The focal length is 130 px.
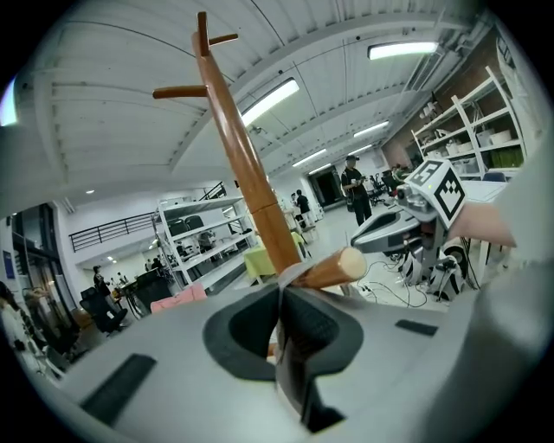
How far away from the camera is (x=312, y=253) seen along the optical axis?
112.80 inches

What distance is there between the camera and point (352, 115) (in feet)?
8.307

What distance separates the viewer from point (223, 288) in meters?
2.368

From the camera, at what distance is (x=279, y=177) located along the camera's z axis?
187.66 inches

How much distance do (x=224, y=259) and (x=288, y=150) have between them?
434.7 centimetres

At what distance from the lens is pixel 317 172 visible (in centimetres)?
491.2

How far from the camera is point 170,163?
1876 mm

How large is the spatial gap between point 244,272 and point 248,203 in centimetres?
312.0

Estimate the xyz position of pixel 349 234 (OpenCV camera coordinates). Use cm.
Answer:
(180.3, 33.3, 302.5)

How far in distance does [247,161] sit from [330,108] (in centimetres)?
327.7

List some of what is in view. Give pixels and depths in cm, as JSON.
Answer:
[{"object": "coat rack", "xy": [238, 148], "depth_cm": 12.7}]

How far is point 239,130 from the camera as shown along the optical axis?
128 mm

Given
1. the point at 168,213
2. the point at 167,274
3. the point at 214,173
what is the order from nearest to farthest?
the point at 168,213 < the point at 214,173 < the point at 167,274

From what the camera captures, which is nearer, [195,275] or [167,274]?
[195,275]

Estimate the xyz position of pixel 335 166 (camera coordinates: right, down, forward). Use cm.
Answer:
(228.9, -215.3, 468.7)

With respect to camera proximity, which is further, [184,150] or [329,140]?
[329,140]

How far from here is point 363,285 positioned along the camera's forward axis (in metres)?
1.284

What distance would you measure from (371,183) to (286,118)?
14.456 feet
